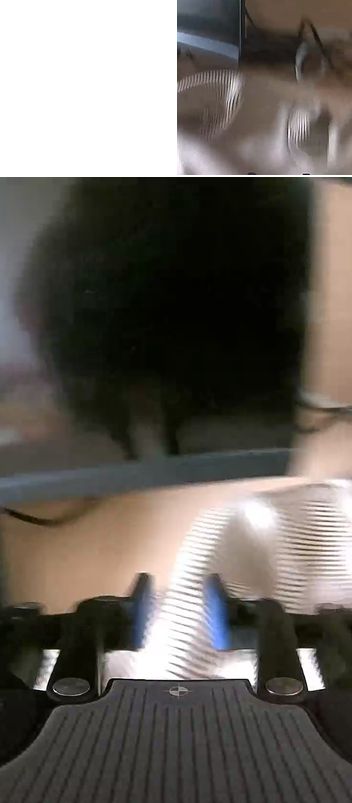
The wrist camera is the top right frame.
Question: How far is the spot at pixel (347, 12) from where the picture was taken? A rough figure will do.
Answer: 36 cm

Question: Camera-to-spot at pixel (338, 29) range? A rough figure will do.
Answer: 38 cm

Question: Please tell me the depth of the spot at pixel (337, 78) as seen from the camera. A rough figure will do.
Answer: 39 cm

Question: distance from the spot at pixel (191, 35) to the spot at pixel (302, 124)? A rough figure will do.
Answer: 18 cm

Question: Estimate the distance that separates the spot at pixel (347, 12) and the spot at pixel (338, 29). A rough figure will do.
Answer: 3 cm

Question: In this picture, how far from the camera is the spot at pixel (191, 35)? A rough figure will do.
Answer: 31 cm

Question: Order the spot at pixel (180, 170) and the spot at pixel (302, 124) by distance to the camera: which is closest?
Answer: The spot at pixel (180, 170)

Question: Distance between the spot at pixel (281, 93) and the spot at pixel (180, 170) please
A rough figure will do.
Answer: 18 cm

